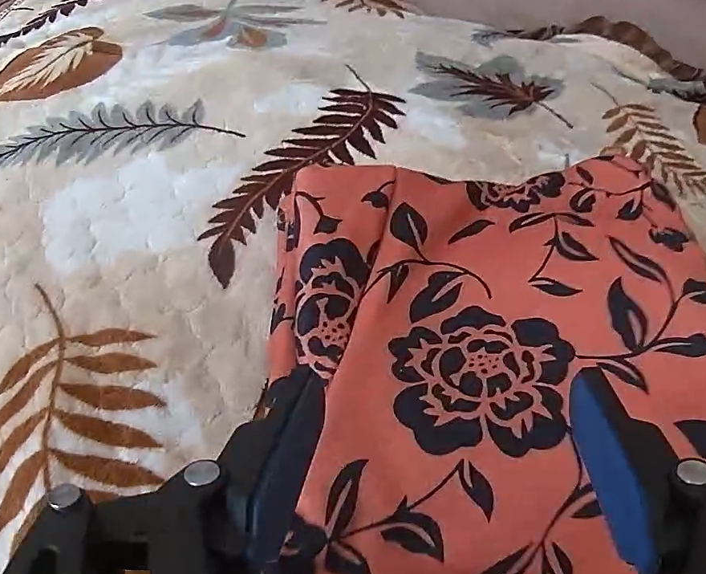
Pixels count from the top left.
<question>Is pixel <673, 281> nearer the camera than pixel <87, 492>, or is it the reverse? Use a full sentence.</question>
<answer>Looking at pixel <673, 281> and pixel <87, 492>, the camera sits closer to pixel <87, 492>.</answer>
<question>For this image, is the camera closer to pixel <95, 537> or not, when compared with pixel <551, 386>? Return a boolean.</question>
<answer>True</answer>
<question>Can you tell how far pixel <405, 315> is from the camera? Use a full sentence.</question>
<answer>The picture puts pixel <405, 315> at a depth of 21.3 centimeters.</answer>
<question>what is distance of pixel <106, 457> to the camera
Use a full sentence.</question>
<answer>The z-distance from the camera to pixel <106, 457> is 18.8 centimeters.</answer>
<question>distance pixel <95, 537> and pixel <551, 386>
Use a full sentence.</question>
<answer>The Euclidean distance from pixel <95, 537> to pixel <551, 386> measures 17.7 centimeters.</answer>
